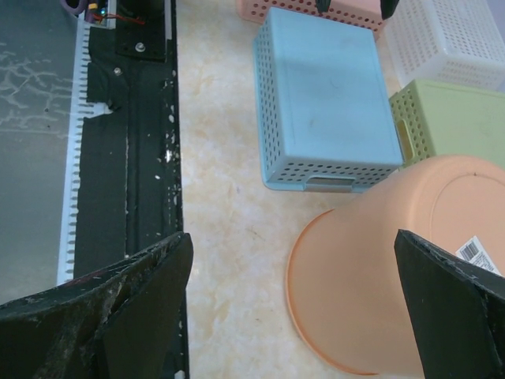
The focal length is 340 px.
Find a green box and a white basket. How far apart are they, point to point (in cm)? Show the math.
Green box: pixel (454, 118), depth ≈ 60.0 cm
White basket: pixel (447, 47), depth ≈ 64.0 cm
Gap in the image plane ≈ 14.3 cm
Depth gap = 64.0 - 60.0 = 4.0 cm
Straight-line distance = √(gap in the image plane² + depth gap²) = √(14.3² + 4.0²) = 14.8 cm
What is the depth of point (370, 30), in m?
0.601
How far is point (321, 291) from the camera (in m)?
0.380
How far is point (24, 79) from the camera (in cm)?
43.3
